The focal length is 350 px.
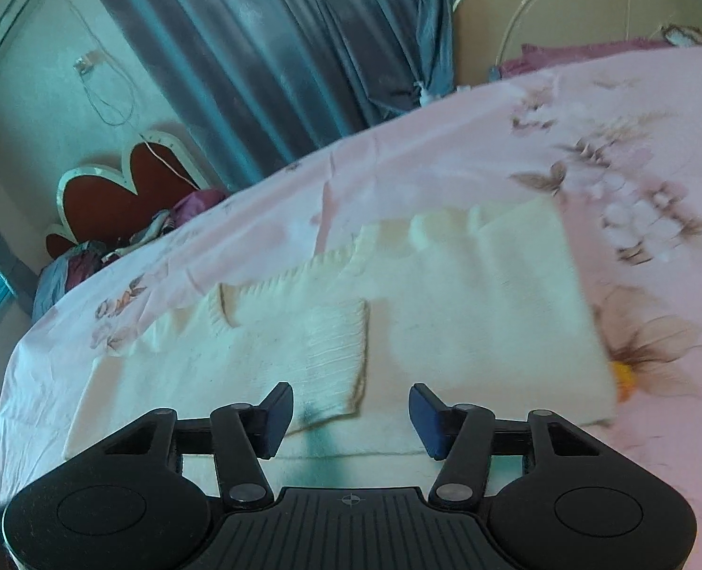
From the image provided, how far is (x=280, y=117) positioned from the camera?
135.1cm

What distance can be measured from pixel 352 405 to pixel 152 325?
26.9 centimetres

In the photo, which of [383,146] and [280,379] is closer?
[280,379]

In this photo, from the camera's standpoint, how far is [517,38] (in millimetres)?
1061

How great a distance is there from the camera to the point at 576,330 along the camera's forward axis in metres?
0.14

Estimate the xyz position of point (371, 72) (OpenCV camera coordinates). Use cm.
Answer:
(8.2, -84.5, 121.1)

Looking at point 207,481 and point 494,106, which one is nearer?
point 207,481

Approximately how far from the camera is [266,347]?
0.23m

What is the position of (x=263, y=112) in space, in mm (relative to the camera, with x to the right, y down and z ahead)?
(-365, -731, 1322)

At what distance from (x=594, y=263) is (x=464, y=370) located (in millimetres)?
107

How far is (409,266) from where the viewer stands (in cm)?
22.5

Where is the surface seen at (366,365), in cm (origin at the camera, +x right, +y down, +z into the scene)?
(0.8, 4.4, 18.8)

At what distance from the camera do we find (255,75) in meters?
1.22

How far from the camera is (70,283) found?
137.9cm

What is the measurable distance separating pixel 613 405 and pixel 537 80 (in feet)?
1.33

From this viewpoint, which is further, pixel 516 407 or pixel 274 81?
pixel 274 81

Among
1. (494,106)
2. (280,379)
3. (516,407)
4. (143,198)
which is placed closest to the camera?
(516,407)

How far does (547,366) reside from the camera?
140 millimetres

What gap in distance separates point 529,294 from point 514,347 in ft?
0.11

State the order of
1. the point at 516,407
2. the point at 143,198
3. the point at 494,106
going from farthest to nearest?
the point at 143,198 → the point at 494,106 → the point at 516,407

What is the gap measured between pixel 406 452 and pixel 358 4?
1.47m

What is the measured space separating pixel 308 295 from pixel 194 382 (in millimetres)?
111

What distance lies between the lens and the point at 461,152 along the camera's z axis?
0.31m
